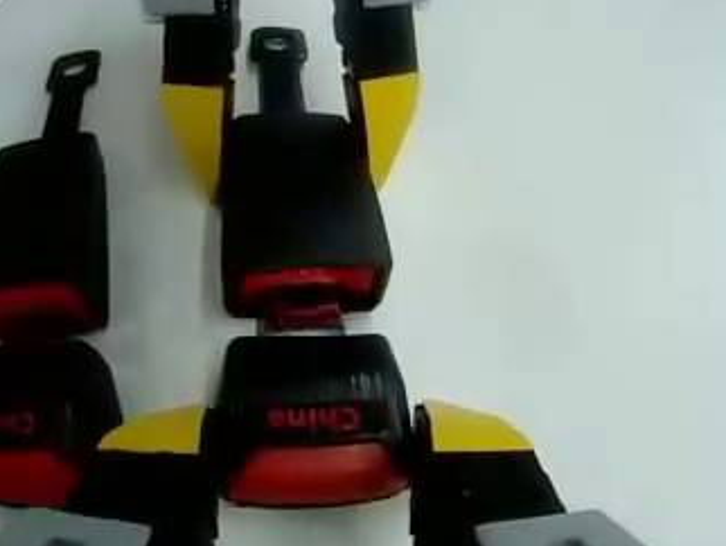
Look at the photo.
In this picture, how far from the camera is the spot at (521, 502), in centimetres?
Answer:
8
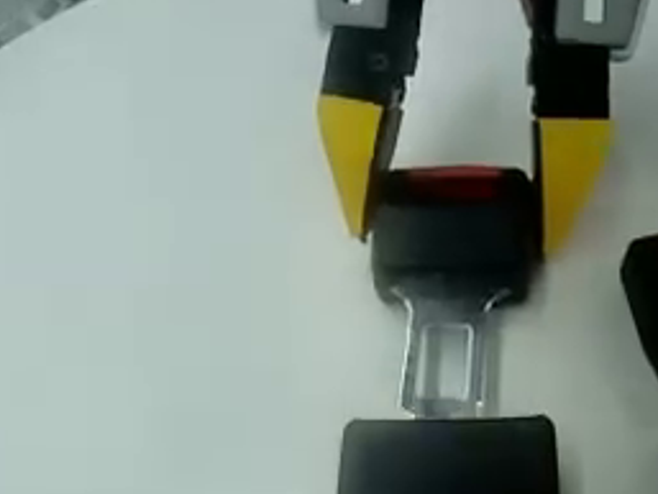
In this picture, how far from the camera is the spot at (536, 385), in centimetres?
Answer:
14
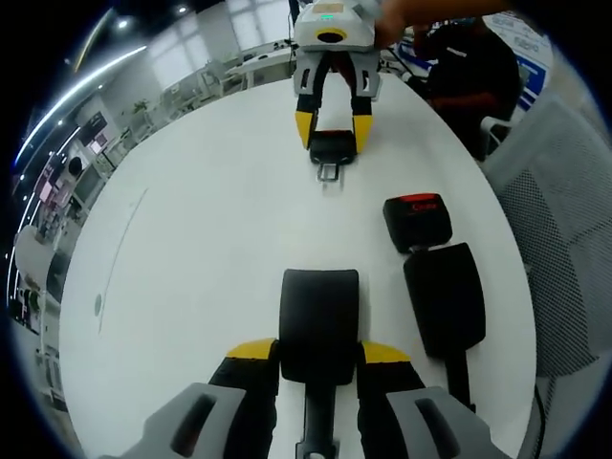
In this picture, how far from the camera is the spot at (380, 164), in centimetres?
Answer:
21
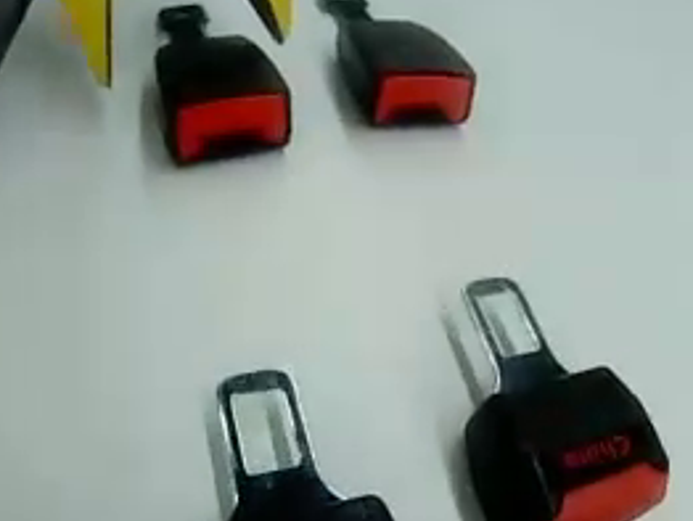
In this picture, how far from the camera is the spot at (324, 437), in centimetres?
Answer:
16
